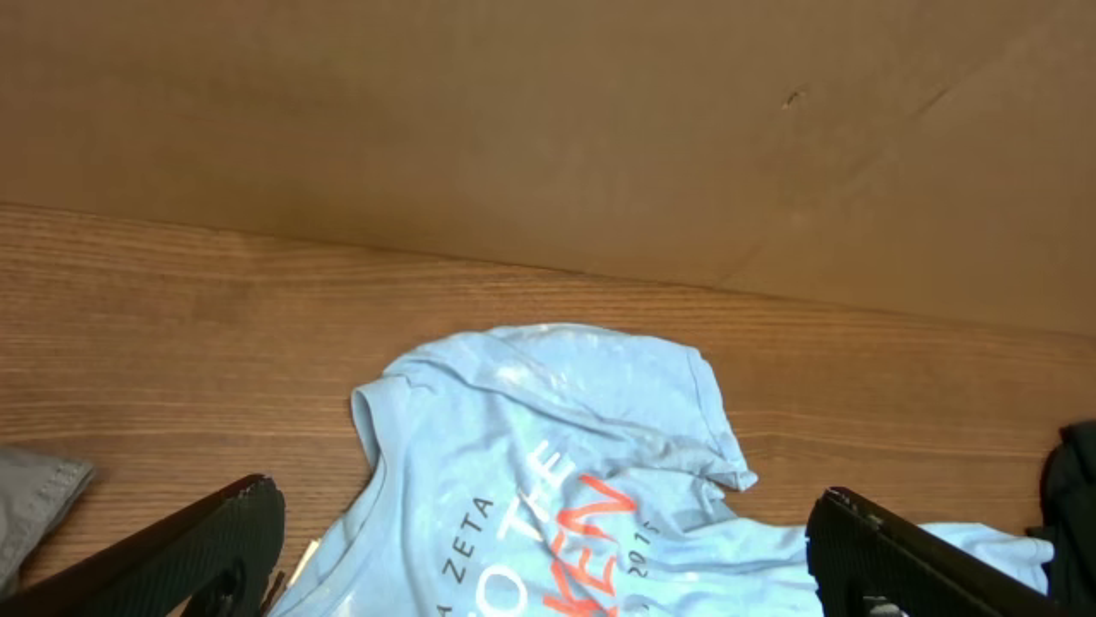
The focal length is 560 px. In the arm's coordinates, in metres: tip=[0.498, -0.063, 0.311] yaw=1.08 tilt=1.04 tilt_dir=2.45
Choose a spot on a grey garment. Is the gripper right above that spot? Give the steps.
Grey garment: pixel (43, 480)
Where the gripper would land: (385, 610)
Gap right in the picture ≈ -0.181 m
Gap up in the picture ≈ 0.051 m
Picture right, in the arm's axes = (cos(yaw), sin(yaw)) = (cos(1.08), sin(1.08)) = (0.471, 0.882)
Picture up, in the arm's axes = (-sin(yaw), cos(yaw)) = (-0.882, 0.471)
Move = gap right · picture right + gap up · picture up = -0.181 · (0.471, 0.882) + 0.051 · (-0.882, 0.471) = (-0.130, -0.136) m
Goal = tip + move = (0.498, -0.063) + (-0.130, -0.136) = (0.368, -0.199) m
Length of the move = √((-0.130)² + (-0.136)²) = 0.188 m
Lined up (within 0.02 m)? 0.188 ≥ 0.02, so no
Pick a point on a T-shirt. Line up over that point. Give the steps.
T-shirt: pixel (553, 453)
Where the gripper would land: (385, 610)
Gap right in the picture ≈ 0.111 m
Gap up in the picture ≈ 0.112 m
Picture right, in the arm's axes = (cos(yaw), sin(yaw)) = (cos(1.08), sin(1.08)) = (0.471, 0.882)
Picture up, in the arm's axes = (-sin(yaw), cos(yaw)) = (-0.882, 0.471)
Move = gap right · picture right + gap up · picture up = 0.111 · (0.471, 0.882) + 0.112 · (-0.882, 0.471) = (-0.047, 0.151) m
Goal = tip + move = (0.498, -0.063) + (-0.047, 0.151) = (0.451, 0.088) m
Length of the move = √((-0.047)² + 0.151²) = 0.158 m
Lined up before moving (within 0.02 m)? 0.158 ≥ 0.02, so no
